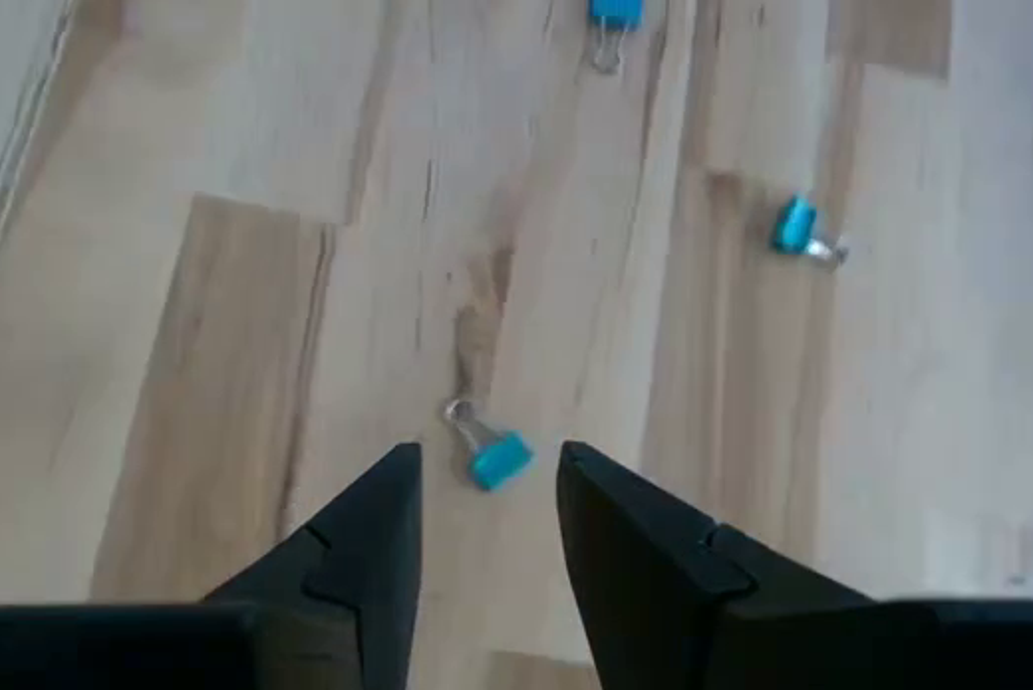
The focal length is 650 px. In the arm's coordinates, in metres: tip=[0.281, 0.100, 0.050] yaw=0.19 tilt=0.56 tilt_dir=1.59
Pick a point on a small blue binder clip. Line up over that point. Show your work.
Small blue binder clip: at (495, 456)
Spot straight below the gripper: (454, 475)
Error right in the picture ≈ 0.011 m
Error up in the picture ≈ 0.005 m
Picture right, in the arm's axes = (cos(yaw), sin(yaw)) = (cos(0.19), sin(0.19)) = (0.982, 0.189)
Picture up, in the arm's axes = (-sin(yaw), cos(yaw)) = (-0.189, 0.982)
Move = error right * picture right + error up * picture up = 0.011 * (0.982, 0.189) + 0.005 * (-0.189, 0.982) = (0.010, 0.007) m
Goal = tip + move = (0.281, 0.100) + (0.010, 0.007) = (0.291, 0.107) m
Length of the move = sqrt(0.010^2 + 0.007^2) = 0.012 m
Lined up already (within 0.02 m)? 0.012 < 0.02, so yes
